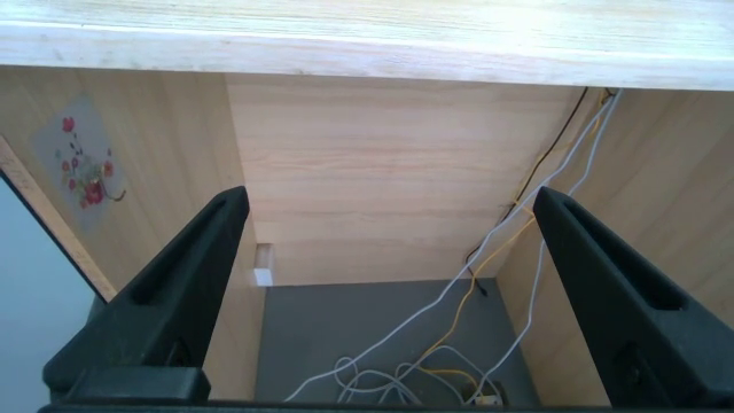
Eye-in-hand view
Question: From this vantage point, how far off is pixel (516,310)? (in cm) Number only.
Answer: 107

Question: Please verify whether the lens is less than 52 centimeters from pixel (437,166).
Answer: No.

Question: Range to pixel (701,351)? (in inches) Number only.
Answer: 3

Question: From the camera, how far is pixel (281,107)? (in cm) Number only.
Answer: 67

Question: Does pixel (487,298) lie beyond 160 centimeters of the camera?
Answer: No.

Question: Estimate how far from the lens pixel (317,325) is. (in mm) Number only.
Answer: 1035

